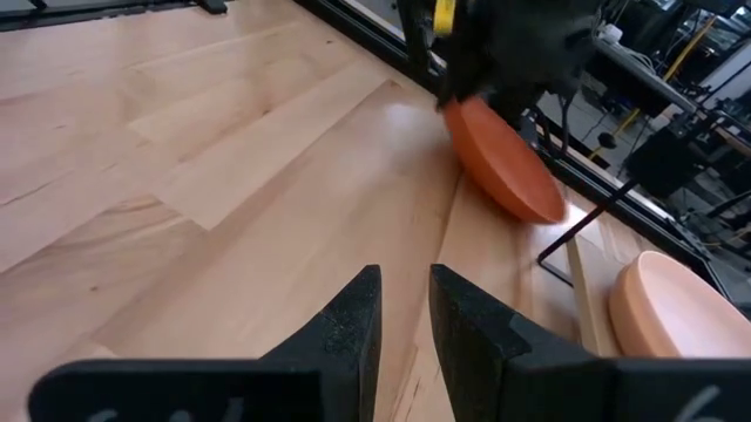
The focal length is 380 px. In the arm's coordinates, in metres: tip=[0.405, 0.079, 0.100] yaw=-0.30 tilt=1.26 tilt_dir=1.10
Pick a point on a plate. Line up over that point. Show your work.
Plate: at (505, 158)
Spot straight below the gripper: (281, 418)
Offset right in the picture ≈ 0.216 m
Offset up in the picture ≈ 0.336 m
Picture right, in the arm's axes = (cos(yaw), sin(yaw)) = (cos(-0.30), sin(-0.30)) = (0.955, -0.296)
Picture up, in the arm's axes = (-sin(yaw), cos(yaw)) = (0.296, 0.955)
Move = offset right * picture right + offset up * picture up = 0.216 * (0.955, -0.296) + 0.336 * (0.296, 0.955) = (0.306, 0.257) m
New position = tip + move = (0.405, 0.079) + (0.306, 0.257) = (0.711, 0.336) m
Distance to move = sqrt(0.306^2 + 0.257^2) = 0.400 m
Already lined up (within 0.02 m)? 0.400 >= 0.02, so no
